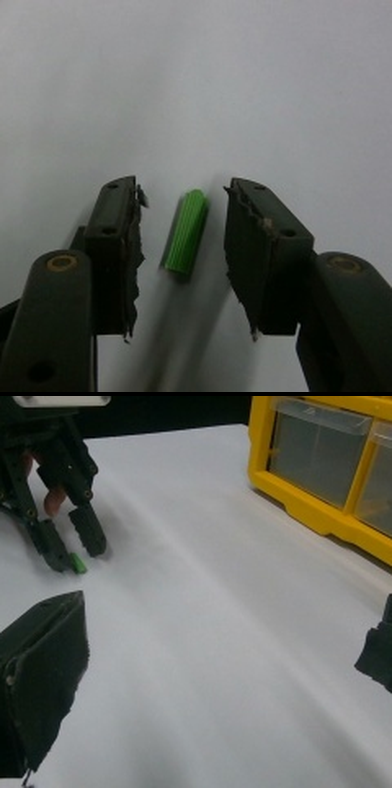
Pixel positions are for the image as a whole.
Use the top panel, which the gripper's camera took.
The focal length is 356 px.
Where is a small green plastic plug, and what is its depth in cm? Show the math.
Pixel: (183, 229)
Opposite edges: (174, 273), (198, 190)
Size in pixels = sqrt((198 - 174)**2 + (273 - 190)**2) = 86 px
Real size ~ 2.6 cm
Depth = focal length * real size / size in pixels = 356 * 2.6 / 86 = 10.8 cm
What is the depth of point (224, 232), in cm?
11.0
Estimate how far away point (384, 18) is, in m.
0.13
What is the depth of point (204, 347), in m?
0.10
